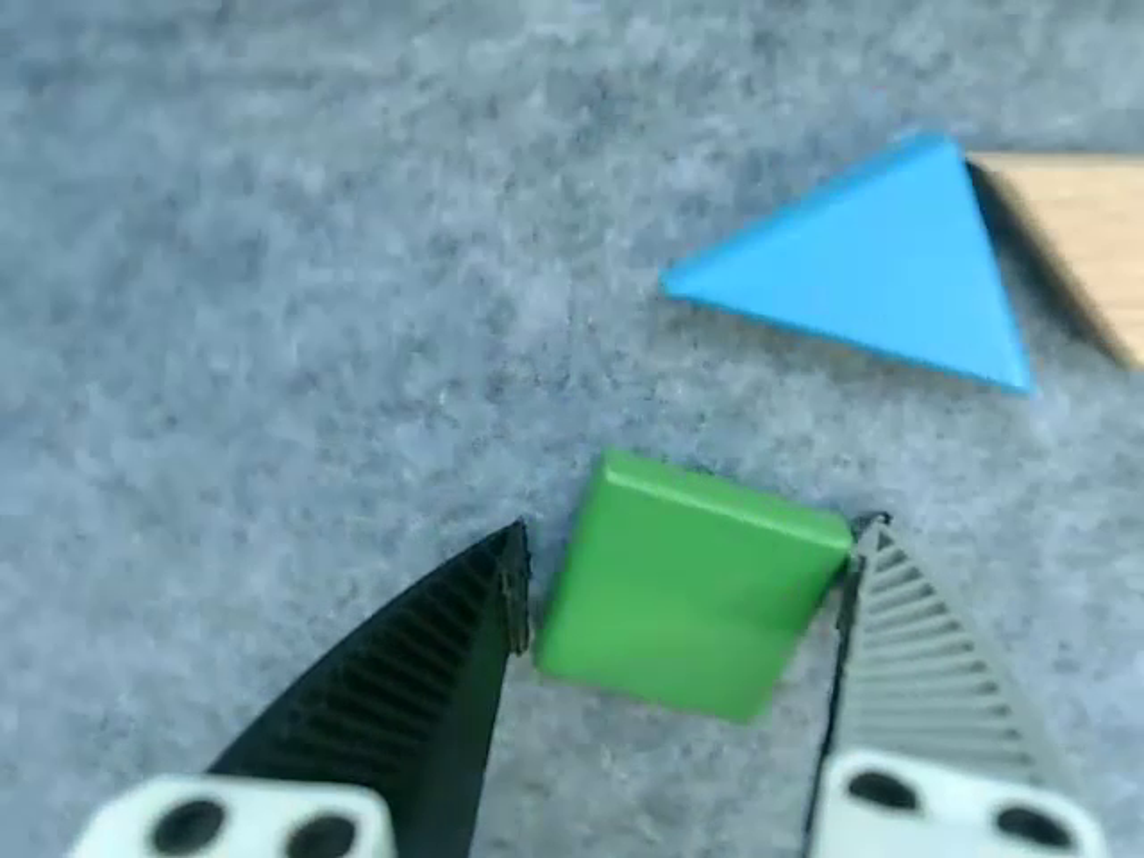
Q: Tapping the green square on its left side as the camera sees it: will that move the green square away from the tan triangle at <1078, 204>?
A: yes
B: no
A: B
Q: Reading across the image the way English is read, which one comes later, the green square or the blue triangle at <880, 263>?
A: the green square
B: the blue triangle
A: B
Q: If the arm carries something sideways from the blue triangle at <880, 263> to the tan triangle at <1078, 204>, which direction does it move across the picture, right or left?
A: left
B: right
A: B
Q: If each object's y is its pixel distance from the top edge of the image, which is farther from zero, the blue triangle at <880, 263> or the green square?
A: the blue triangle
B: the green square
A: B
